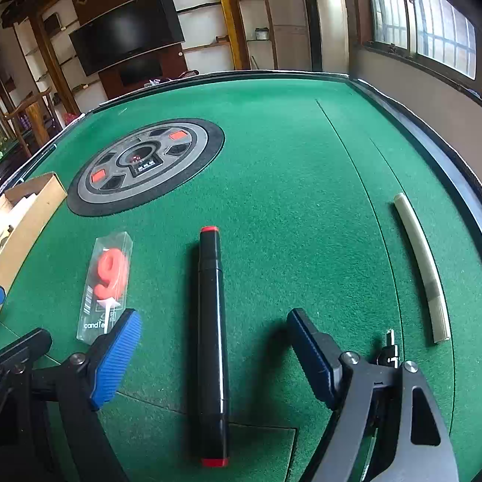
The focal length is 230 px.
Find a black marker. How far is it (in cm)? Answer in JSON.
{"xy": [212, 326], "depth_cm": 11.5}
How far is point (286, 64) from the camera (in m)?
1.513
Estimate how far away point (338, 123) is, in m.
0.253
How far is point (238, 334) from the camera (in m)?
0.122
